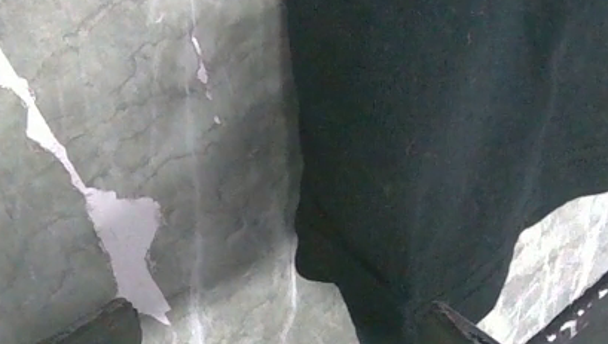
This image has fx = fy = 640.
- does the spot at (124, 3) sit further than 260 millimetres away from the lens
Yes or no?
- No.
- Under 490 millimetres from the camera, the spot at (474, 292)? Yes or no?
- Yes.
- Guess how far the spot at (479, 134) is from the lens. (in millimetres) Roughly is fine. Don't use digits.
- One hundred eighty-five millimetres.
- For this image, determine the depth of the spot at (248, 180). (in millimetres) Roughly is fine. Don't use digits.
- One hundred fifty-nine millimetres.
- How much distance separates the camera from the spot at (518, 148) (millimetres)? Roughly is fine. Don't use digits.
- One hundred ninety-five millimetres.
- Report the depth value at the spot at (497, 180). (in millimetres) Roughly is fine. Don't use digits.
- One hundred ninety-three millimetres.
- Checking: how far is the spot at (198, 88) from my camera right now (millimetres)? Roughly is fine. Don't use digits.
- One hundred forty-six millimetres.
